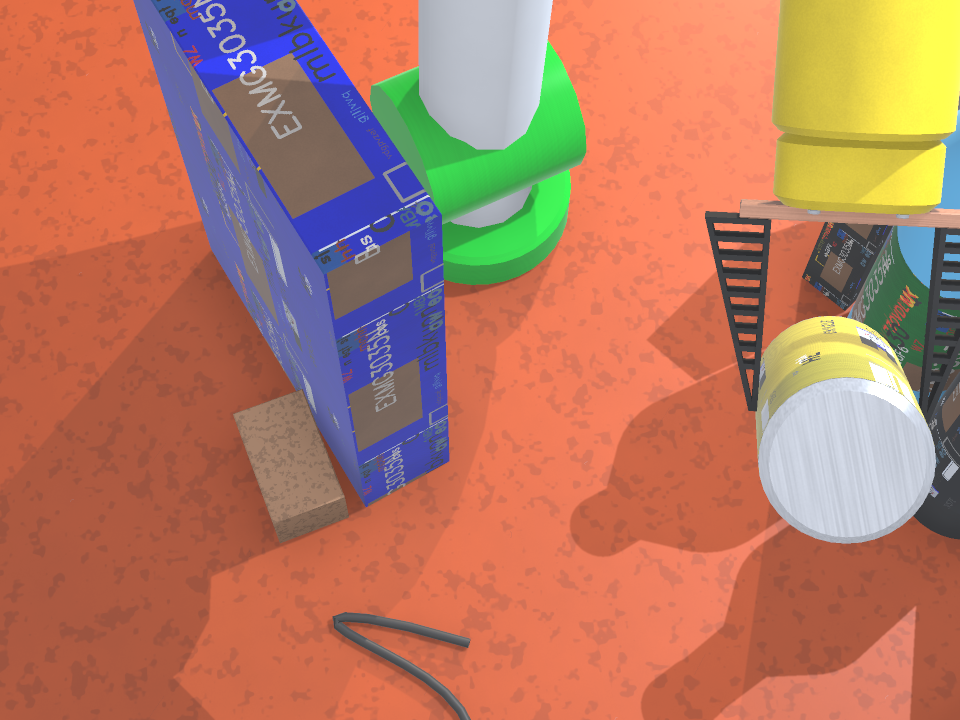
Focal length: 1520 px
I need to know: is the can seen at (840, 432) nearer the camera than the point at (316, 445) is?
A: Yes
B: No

A

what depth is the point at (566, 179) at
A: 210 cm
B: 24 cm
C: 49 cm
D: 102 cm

D

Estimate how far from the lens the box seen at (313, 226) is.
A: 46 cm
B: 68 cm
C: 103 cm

B

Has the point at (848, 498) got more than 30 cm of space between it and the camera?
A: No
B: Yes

B

